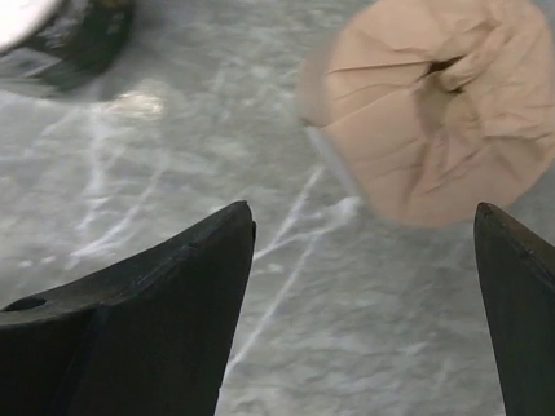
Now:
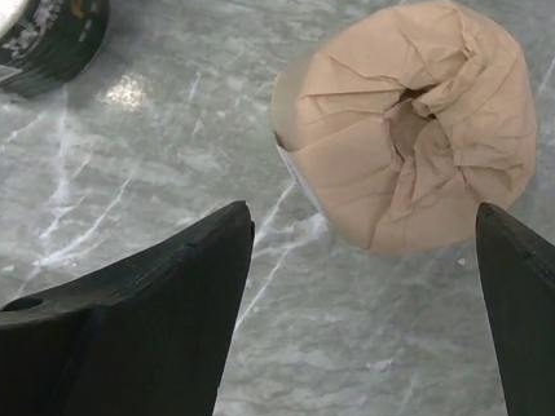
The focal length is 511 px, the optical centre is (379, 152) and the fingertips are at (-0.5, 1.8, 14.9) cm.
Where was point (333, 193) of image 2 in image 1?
[365, 166]
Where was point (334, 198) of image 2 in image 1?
[366, 171]
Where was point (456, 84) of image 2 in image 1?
[483, 54]
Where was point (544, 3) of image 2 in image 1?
out of view
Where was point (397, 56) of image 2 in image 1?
[425, 27]
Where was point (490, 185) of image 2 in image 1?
[520, 155]
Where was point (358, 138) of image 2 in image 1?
[388, 110]
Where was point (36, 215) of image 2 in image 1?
[73, 206]
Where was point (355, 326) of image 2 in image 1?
[386, 310]
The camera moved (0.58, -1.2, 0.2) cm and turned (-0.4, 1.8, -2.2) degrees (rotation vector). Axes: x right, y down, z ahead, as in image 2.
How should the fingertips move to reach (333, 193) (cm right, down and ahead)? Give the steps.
In image 1: (365, 166)
Lens distortion: small
With the camera's turn undone = (365, 166) rotated by (0.4, -1.8, 2.2) degrees = (348, 162)
Disparity in y = 162 - 193 = -31 px
Pixels from centre = 162 - 152 = 10 px
Depth = (focal length * move down - pixels from centre * move ahead) / disparity = (511 * (-1.2) - 10 * 0.2) / (-31) = (-613.2 - 2) / (-31) = -615.2 / (-31) = 19.8 cm
Right of the camera = (x - centre x) * depth / focal length = (333 - 379) * 19.8 / 511 = -1.8 cm
Down from the camera = (y - centre y) * depth / focal length = (193 - 152) * 19.8 / 511 = 1.6 cm
From the fingertips = (right, down, depth) - fingertips = (-1.8, 1.6, 19.8) - (-0.5, 1.8, 14.9) = (-1.3, -0.2, 4.9) cm
Would closing now pinch that exact spot? no
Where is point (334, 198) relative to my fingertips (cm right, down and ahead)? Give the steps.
In image 1: (366, 171)
Lens distortion: small
With the camera's turn undone = (366, 171) rotated by (0.4, -1.8, 2.2) degrees = (349, 167)
Disparity in y = 167 - 198 = -31 px
Pixels from centre = 167 - 152 = 15 px
Depth = (focal length * move down - pixels from centre * move ahead) / disparity = (511 * (-1.2) - 15 * 0.2) / (-31) = (-613.2 - 3) / (-31) = -616.2 / (-31) = 19.9 cm
Right of the camera = (x - centre x) * depth / focal length = (334 - 379) * 19.9 / 511 = -1.8 cm
Down from the camera = (y - centre y) * depth / focal length = (198 - 152) * 19.9 / 511 = 1.8 cm
From the fingertips = (right, down, depth) - fingertips = (-1.8, 1.8, 19.9) - (-0.5, 1.8, 14.9) = (-1.3, 0.0, 5.0) cm
Would closing now pinch that exact spot? no
